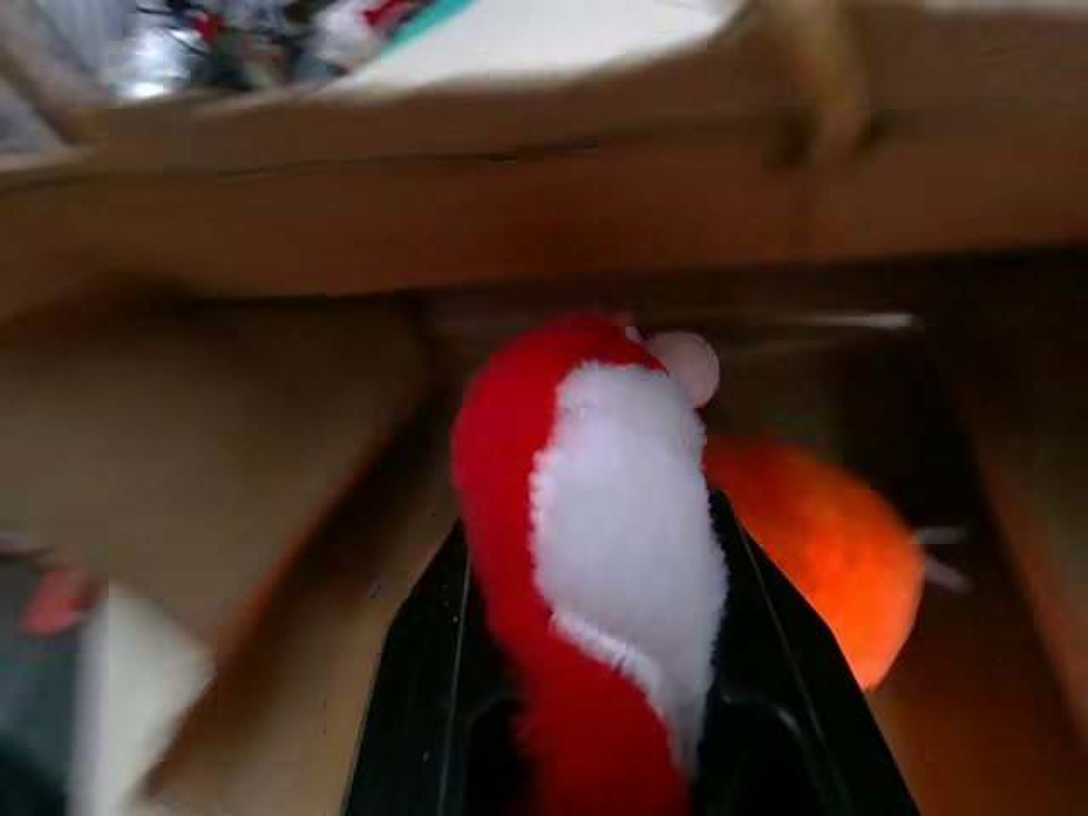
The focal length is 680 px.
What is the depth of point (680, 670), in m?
0.058
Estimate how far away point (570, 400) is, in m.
0.061
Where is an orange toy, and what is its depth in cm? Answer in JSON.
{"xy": [837, 539], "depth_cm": 15.1}
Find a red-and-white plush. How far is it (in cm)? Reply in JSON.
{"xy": [599, 561], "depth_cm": 5.6}
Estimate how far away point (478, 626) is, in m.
0.060
